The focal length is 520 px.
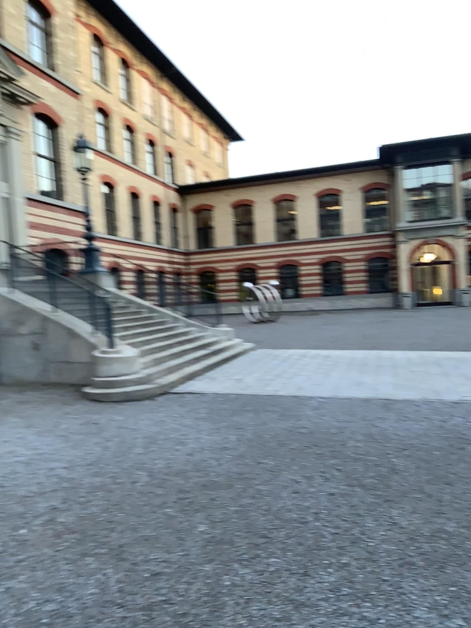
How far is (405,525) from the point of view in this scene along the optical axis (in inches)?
137

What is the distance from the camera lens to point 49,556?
3.18m

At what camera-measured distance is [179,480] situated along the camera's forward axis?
4.42 meters

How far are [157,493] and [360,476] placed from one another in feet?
5.57

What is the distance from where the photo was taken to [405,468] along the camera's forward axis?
4.54 meters

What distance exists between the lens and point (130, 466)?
190 inches

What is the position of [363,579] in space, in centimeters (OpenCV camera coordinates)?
(70, 147, 283)

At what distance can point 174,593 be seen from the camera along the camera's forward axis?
279 cm

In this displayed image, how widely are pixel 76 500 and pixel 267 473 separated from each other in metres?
1.59

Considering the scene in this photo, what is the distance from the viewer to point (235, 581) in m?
2.88

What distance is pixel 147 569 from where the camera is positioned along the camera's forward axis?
3.03 metres

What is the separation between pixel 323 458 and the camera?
16.0ft

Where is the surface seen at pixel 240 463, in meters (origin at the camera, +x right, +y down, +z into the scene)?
(0.05, 1.44, 4.82)

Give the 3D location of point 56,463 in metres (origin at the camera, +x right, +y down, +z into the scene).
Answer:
(-1.68, 1.48, 4.94)
